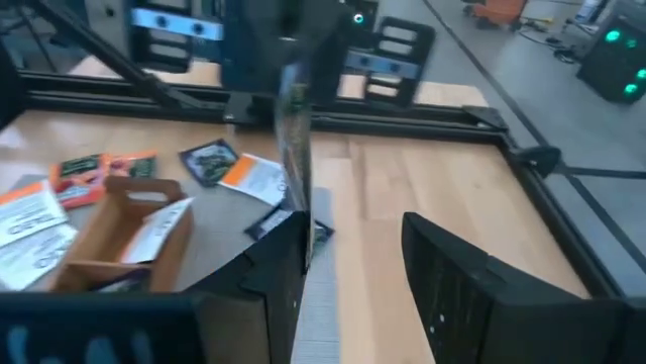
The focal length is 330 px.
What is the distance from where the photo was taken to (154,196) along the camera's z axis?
0.333 m

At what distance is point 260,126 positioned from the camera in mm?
477

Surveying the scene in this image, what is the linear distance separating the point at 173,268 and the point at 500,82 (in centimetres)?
305.3

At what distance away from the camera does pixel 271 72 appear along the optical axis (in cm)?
17.8

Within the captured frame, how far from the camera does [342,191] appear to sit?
1.359ft

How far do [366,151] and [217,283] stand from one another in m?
0.428

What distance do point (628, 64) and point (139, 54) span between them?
11.762ft

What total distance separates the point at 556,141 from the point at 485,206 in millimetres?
2278

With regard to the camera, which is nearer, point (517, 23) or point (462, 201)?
point (462, 201)

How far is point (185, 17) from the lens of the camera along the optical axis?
0.610 feet

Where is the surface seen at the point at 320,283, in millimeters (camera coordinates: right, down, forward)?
(-2, 102, 322)

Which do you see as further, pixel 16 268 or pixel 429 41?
pixel 16 268

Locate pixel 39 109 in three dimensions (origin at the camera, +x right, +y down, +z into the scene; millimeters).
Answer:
(-406, -100, 467)

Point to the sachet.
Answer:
(293, 131)

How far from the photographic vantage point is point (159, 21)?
189 millimetres

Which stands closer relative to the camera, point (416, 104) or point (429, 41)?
point (429, 41)

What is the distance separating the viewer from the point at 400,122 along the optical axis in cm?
51.3

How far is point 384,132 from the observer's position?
50.8 centimetres
